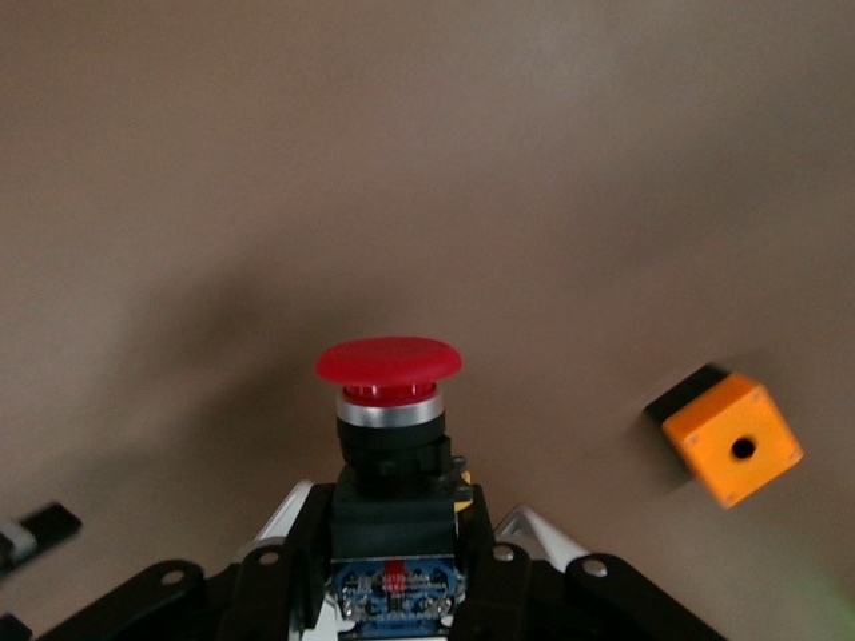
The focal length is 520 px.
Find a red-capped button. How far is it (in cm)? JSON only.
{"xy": [390, 370], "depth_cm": 12.5}
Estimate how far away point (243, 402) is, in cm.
41.9
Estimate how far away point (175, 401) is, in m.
0.413
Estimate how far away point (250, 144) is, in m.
0.376
